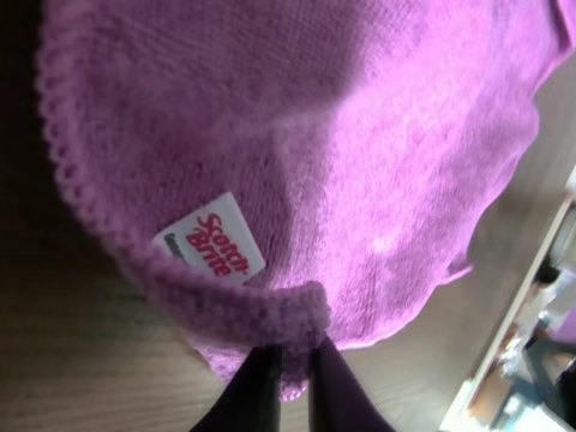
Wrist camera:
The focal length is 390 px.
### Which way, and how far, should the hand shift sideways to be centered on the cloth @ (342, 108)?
1.4 centimetres to the right.

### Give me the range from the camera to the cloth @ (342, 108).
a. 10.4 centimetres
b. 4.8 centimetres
a

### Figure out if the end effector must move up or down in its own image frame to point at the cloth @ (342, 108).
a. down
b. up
b

